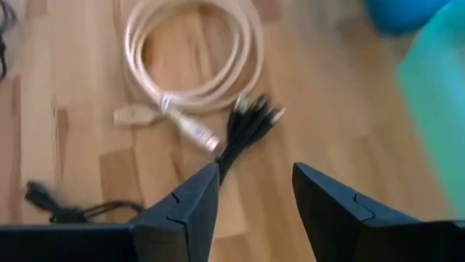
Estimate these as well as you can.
Tell me the horizontal and vertical moves to align the end effector with the teal bin seen at 431,69. Answer in cm. 13.3 cm to the right, then 3.8 cm up
Gripper-to-blue bin seen at 399,15 alignment offset, please. Answer in cm. 12.5 cm to the right, then 7.7 cm up
How far does the hand have to reach forward to get level with the teal bin seen at 431,69, in cm? 8.2 cm
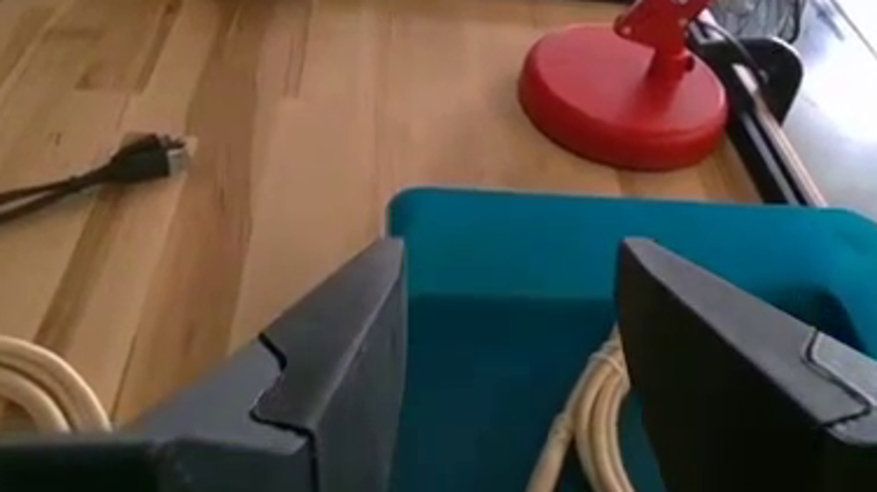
How far does the hand have to reach forward to get level with the teal bin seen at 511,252, in cm? 24.7 cm
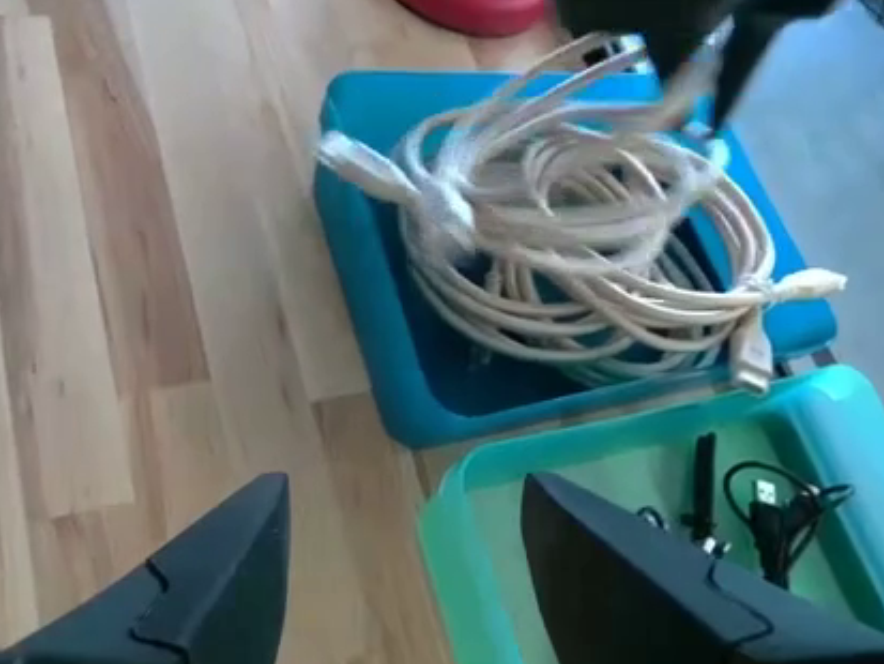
How far does the hand have to reach forward to get level with the teal bin seen at 882,570, in cm? 21.4 cm
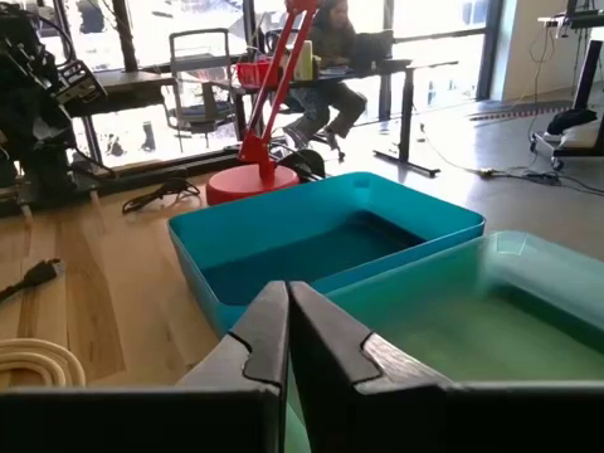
How far does the hand have to reach forward to get level with the teal bin seen at 506,310, in cm? 20.0 cm
